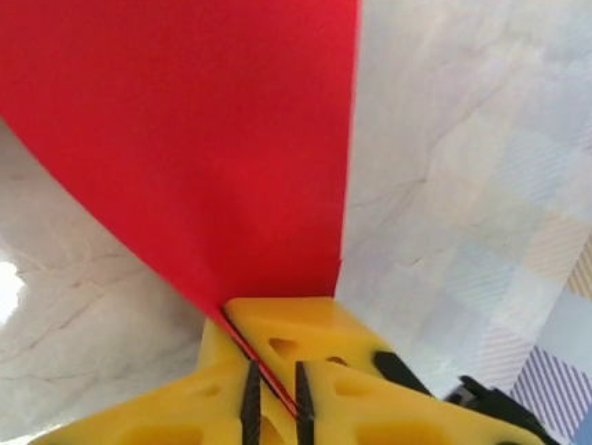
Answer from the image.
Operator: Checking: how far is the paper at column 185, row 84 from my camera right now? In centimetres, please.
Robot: 13.3 cm
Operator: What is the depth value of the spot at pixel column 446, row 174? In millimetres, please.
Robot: 277 mm
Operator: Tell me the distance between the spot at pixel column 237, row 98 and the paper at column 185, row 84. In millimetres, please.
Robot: 18 mm
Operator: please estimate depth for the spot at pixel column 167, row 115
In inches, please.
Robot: 5.2 in
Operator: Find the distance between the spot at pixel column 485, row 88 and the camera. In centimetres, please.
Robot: 26.6 cm
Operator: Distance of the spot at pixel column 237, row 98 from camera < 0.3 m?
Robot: yes
